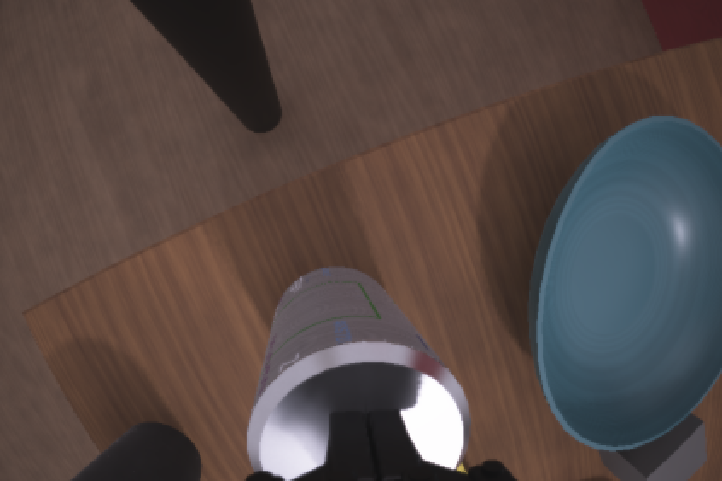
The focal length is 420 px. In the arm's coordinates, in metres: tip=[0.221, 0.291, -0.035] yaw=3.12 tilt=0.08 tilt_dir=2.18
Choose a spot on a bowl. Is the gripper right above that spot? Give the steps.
Bowl: at (640, 283)
Where the gripper would land: (363, 449)
Error right in the image ≈ 0.212 m
Error up in the image ≈ 0.014 m
Image right, in the arm's axes = (cos(yaw), sin(yaw)) = (cos(3.12), sin(3.12)) = (-1.000, 0.022)
Image up, in the arm's axes = (-sin(yaw), cos(yaw)) = (-0.022, -1.000)
Move = error right · image right + error up · image up = 0.212 · (-1.000, 0.022) + 0.014 · (-0.022, -1.000) = (-0.212, -0.009) m
New position = tip + move = (0.221, 0.291) + (-0.212, -0.009) = (0.009, 0.282) m
Length of the move = √((-0.212)² + (-0.009)²) = 0.212 m
Lined up (within 0.02 m)? 0.212 ≥ 0.02, so no
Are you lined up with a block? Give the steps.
Block: at (661, 463)
Where the gripper would land: (363, 449)
Error right in the image ≈ 0.203 m
Error up in the image ≈ -0.090 m
Image right, in the arm's axes = (cos(yaw), sin(yaw)) = (cos(3.12), sin(3.12)) = (-1.000, 0.022)
Image up, in the arm's axes = (-sin(yaw), cos(yaw)) = (-0.022, -1.000)
Move = error right · image right + error up · image up = 0.203 · (-1.000, 0.022) + (-0.090) · (-0.022, -1.000) = (-0.201, 0.094) m
New position = tip + move = (0.221, 0.291) + (-0.201, 0.094) = (0.020, 0.385) m
Length of the move = √((-0.201)² + 0.094²) = 0.222 m
Lined up (within 0.02 m)? 0.222 ≥ 0.02, so no
